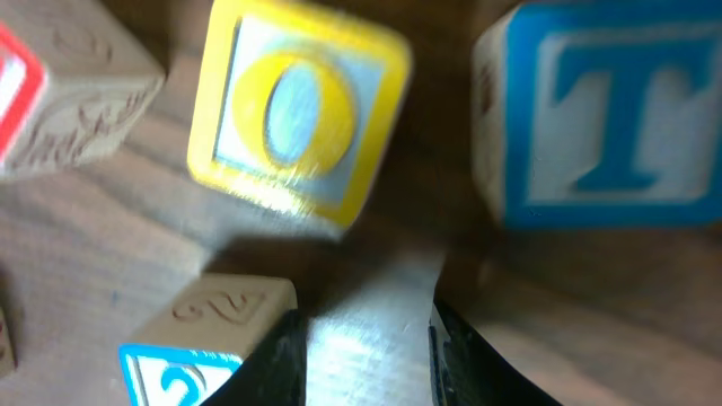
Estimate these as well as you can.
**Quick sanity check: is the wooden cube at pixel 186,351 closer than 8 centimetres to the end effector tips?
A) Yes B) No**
A

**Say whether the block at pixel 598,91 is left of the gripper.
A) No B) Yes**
A

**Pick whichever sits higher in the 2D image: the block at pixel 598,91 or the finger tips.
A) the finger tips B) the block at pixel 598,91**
B

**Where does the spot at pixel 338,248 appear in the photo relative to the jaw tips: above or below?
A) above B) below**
A

